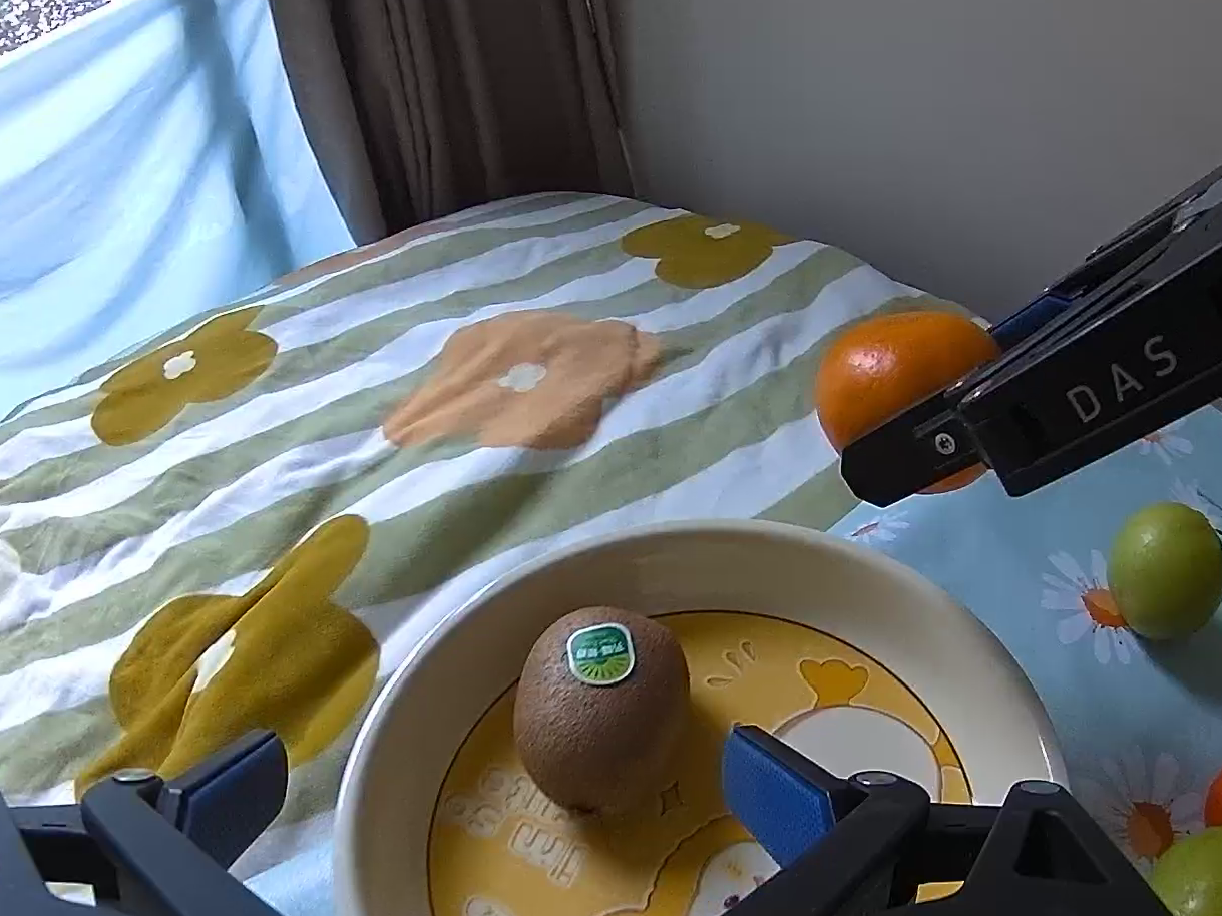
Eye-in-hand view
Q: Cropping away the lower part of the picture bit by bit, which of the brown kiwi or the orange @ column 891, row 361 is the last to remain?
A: the orange
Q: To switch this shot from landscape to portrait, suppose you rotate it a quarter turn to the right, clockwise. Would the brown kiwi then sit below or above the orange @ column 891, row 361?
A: above
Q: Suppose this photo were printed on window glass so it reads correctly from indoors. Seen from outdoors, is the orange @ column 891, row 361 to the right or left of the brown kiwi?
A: left
